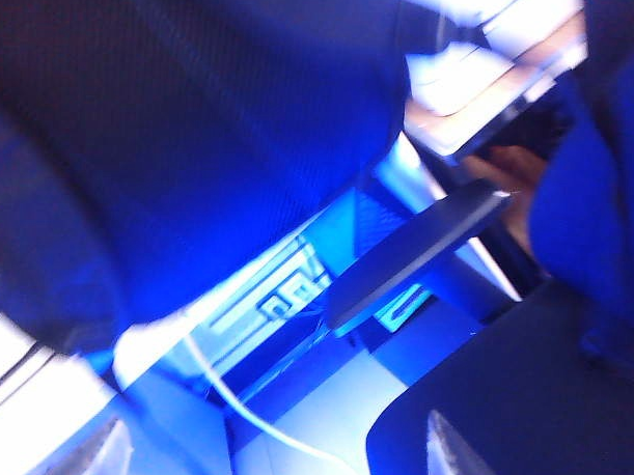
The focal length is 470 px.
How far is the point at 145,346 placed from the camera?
1.999 ft

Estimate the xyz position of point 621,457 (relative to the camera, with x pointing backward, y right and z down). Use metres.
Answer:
(-0.448, 0.291, 0.211)

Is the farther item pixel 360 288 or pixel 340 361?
pixel 340 361

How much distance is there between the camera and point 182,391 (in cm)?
142.3

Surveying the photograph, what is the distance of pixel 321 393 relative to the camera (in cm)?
138.5

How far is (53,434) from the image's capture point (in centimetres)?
61.8

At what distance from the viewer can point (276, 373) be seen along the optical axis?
149.6cm

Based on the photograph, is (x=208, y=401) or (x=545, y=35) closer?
(x=545, y=35)

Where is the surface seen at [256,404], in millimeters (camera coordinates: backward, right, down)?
(-1498, -189, 528)

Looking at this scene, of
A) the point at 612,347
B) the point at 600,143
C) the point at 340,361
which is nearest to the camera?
the point at 600,143

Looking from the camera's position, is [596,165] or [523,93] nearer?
[596,165]

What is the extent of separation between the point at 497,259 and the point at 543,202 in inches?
7.54

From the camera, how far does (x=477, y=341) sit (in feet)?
2.012

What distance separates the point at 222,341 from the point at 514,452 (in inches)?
39.59

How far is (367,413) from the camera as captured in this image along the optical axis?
1258 millimetres

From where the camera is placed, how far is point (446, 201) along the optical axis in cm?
57.3

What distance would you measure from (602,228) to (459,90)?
23.5 centimetres

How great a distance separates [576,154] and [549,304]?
0.262 meters

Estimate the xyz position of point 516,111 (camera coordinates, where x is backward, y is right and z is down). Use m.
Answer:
(-0.538, 0.228, -0.144)

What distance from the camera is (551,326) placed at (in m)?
0.569

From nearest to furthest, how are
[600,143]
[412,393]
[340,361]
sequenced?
[600,143] < [412,393] < [340,361]

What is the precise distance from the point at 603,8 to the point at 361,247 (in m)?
0.568

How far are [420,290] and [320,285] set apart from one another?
25.21 inches
